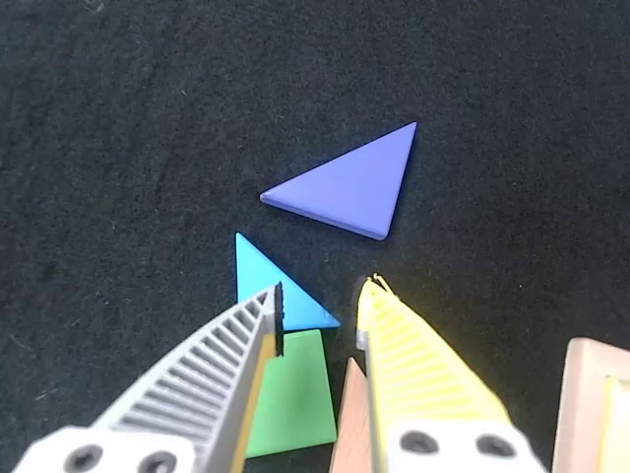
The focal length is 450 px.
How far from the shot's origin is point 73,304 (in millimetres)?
152

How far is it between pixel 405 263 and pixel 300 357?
5.2 cm

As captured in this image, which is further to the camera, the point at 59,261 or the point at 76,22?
the point at 76,22

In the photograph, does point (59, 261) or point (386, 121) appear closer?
point (59, 261)

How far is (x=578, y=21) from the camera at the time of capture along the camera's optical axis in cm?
19.9

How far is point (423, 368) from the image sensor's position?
97 millimetres

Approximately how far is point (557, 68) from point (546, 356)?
120 millimetres

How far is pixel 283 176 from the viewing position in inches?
6.68

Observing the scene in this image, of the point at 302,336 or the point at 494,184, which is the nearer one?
the point at 302,336

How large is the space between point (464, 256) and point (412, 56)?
0.086m

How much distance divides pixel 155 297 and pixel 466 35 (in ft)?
0.540

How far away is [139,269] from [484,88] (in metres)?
0.154

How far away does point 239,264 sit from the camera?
15.3 centimetres

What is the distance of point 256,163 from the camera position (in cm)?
17.0

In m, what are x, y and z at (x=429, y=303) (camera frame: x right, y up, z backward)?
(0.045, -0.026, -0.163)

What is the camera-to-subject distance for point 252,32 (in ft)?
0.603

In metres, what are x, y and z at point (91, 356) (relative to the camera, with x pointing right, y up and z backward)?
(-0.070, -0.041, -0.149)

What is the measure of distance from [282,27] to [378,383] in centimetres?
14.9

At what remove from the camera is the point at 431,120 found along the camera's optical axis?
181 millimetres

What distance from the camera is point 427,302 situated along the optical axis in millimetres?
163

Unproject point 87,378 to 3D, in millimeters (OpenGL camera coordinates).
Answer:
(-71, -48, -147)
